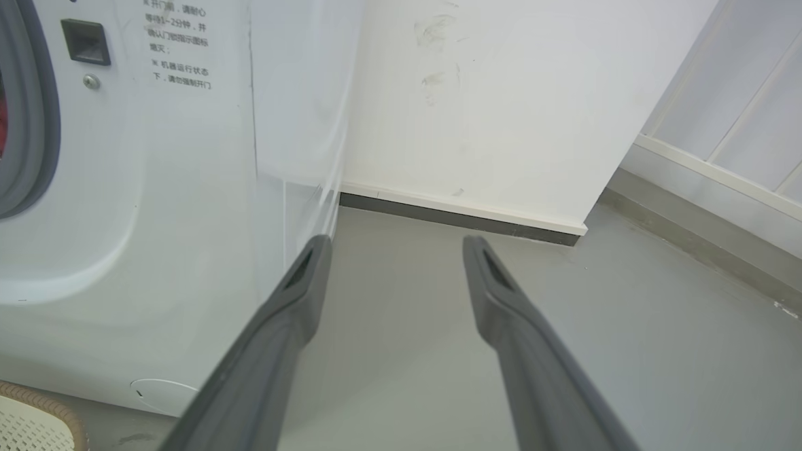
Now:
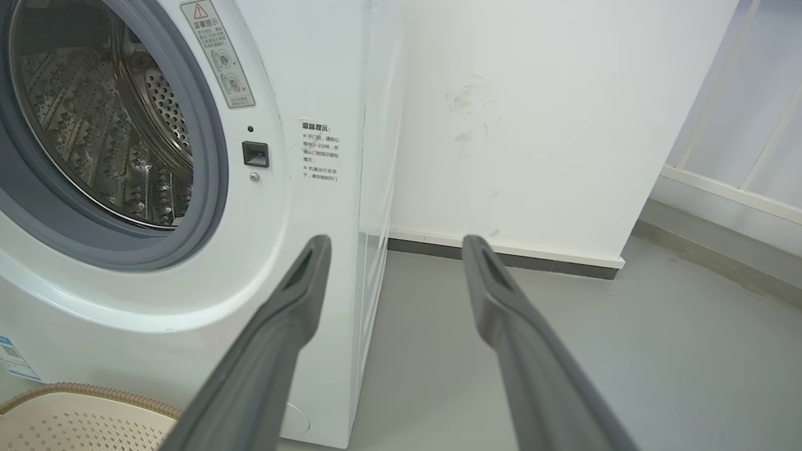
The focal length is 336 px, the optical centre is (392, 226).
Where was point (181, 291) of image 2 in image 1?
[32, 251]
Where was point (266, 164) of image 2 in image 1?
[105, 61]
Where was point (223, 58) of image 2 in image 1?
out of view
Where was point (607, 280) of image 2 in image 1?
[568, 247]
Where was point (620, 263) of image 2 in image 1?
[583, 230]
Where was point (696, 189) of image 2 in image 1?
[663, 158]
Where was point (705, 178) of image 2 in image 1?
[673, 148]
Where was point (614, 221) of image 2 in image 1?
[582, 186]
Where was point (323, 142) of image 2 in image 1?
[178, 15]
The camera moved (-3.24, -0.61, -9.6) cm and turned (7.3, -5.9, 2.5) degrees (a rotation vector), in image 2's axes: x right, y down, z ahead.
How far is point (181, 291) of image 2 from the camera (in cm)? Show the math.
Match in image 1: (32, 251)
Lens distortion: too large to triangulate
Depth by eye: about 40.9 cm
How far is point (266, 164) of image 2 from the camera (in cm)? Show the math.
Match in image 1: (105, 61)
Lens distortion: too large to triangulate
Depth by eye: about 30.6 cm
